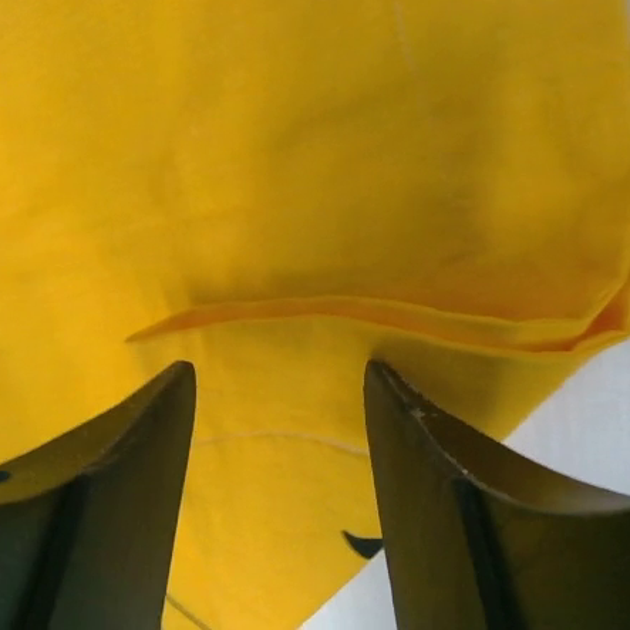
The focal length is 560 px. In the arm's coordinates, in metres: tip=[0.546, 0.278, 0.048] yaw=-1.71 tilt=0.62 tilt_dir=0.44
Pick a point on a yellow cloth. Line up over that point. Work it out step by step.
Yellow cloth: pixel (283, 167)
Going straight down, the gripper lands at: (290, 353)
Error right in the image ≈ -0.004 m
Error up in the image ≈ 0.052 m
Image right, in the arm's axes = (cos(yaw), sin(yaw)) = (cos(-1.71), sin(-1.71)) = (-0.139, -0.990)
Image up, in the arm's axes = (-sin(yaw), cos(yaw)) = (0.990, -0.139)
Move = error right × image right + error up × image up = -0.004 × (-0.139, -0.990) + 0.052 × (0.990, -0.139) = (0.052, -0.003) m
New position = tip + move = (0.546, 0.278) + (0.052, -0.003) = (0.598, 0.275) m
Distance to move = √(0.052² + (-0.003)²) = 0.052 m
Lined up already (within 0.02 m)? 0.052 ≥ 0.02, so no
